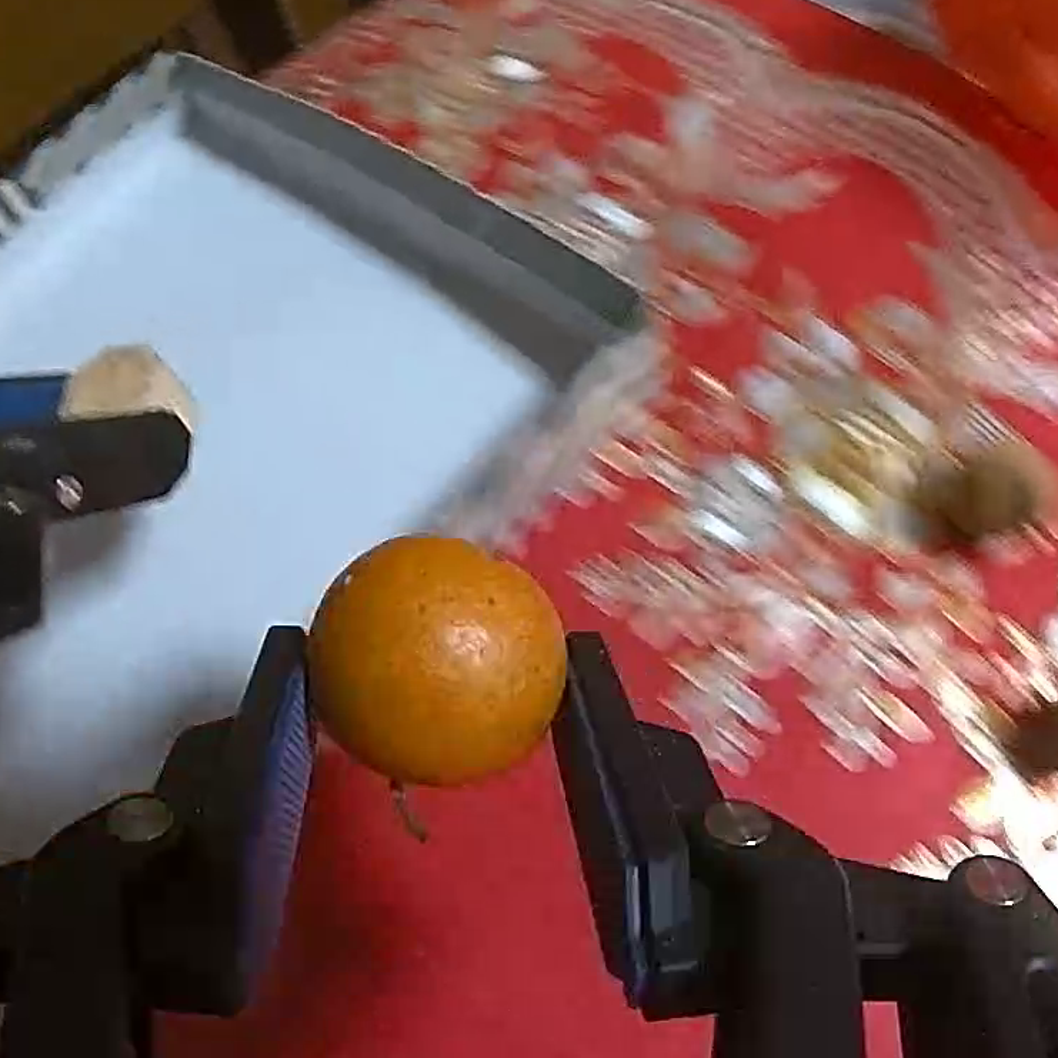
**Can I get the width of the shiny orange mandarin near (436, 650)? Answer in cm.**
Approx. 3.2 cm

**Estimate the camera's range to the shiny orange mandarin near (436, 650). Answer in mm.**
Approx. 102 mm

